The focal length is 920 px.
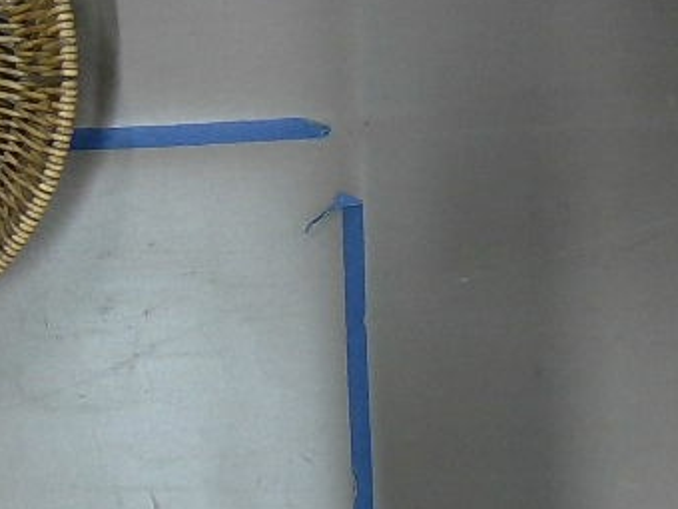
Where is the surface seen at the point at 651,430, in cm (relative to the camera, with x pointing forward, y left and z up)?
(44.7, -15.2, -8.5)

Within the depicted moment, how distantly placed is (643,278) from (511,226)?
0.067 metres

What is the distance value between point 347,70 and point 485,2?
2.69 inches

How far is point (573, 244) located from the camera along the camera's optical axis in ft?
1.439

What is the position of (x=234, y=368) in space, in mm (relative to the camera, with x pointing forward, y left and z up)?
(445, 51, -55)

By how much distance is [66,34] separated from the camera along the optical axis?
1.283 feet

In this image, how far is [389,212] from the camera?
1.435 feet

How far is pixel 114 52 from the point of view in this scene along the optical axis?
16.93 inches

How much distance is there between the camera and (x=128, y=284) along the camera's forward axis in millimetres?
441

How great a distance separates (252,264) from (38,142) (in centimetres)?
11.0

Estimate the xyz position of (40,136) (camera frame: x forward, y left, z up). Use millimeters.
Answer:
(409, 131, 51)

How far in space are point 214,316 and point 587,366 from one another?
0.181 m

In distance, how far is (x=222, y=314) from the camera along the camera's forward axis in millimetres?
442

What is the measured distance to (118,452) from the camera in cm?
44.9

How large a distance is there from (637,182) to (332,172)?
14.1 centimetres

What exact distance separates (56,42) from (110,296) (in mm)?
118

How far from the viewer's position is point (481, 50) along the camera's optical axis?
0.430 meters

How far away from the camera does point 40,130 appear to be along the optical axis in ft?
1.348
